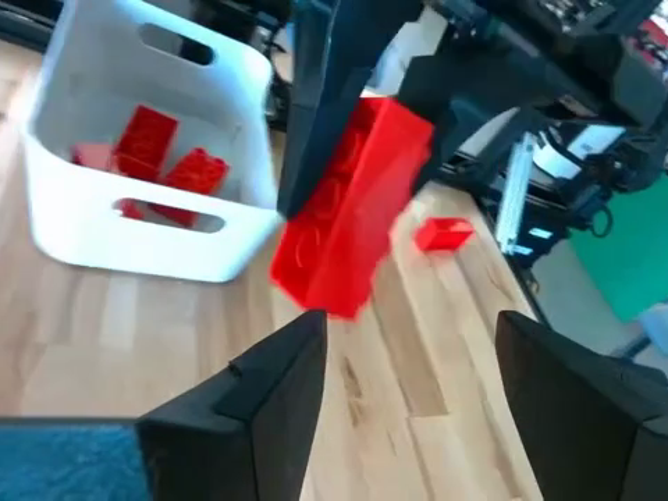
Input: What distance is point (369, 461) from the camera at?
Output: 28.0 cm
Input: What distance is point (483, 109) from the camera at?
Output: 17.1 cm
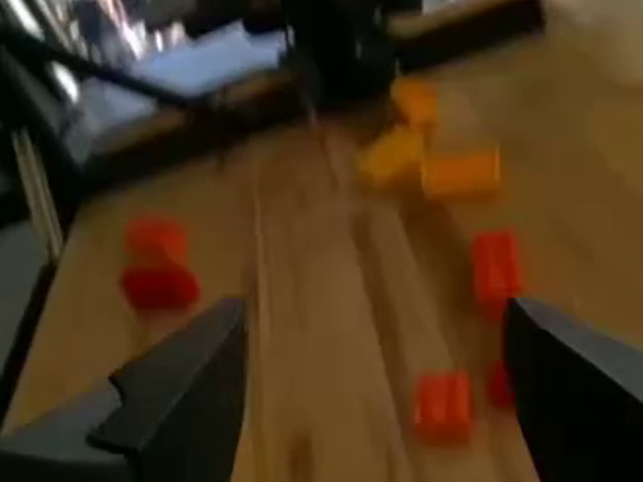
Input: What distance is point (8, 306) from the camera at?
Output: 64.9 cm
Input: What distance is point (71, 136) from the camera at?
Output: 75.4 cm
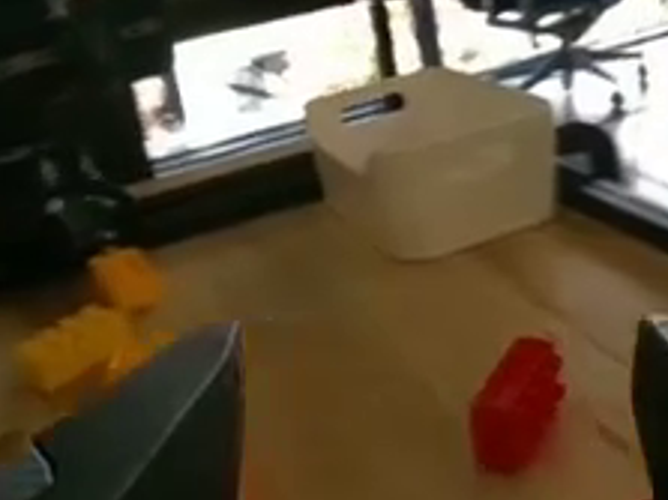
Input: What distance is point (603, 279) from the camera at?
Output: 58.4 cm
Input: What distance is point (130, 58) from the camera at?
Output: 55.6 cm
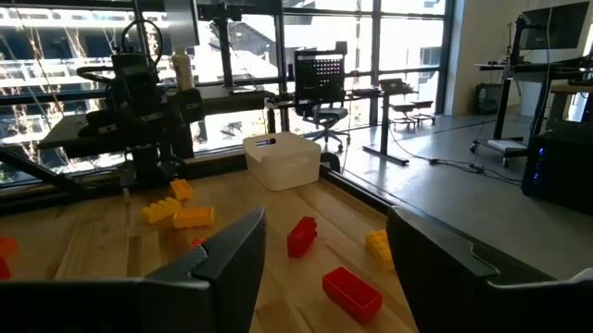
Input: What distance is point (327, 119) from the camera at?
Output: 286.6 cm
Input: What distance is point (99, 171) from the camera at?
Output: 72.6 cm
